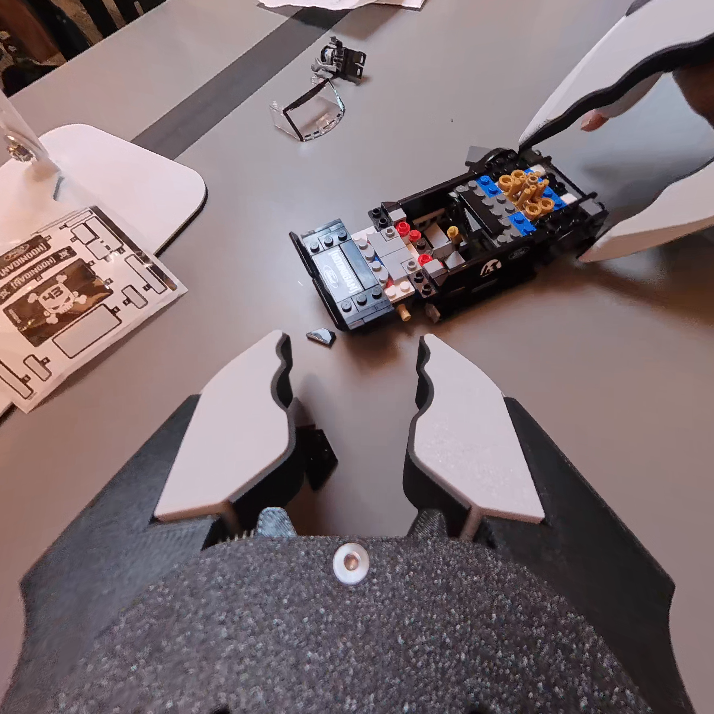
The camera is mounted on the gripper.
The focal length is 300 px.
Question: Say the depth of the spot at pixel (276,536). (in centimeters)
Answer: 5.3

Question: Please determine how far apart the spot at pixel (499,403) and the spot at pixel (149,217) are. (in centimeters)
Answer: 24.4

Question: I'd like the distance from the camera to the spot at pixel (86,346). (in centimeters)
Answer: 16.9

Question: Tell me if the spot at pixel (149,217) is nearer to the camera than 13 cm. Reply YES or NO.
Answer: NO

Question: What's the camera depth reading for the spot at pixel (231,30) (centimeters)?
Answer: 29.1

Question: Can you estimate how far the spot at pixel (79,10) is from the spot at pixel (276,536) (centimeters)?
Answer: 289.1

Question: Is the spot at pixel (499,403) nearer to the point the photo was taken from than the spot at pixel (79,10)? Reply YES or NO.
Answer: YES

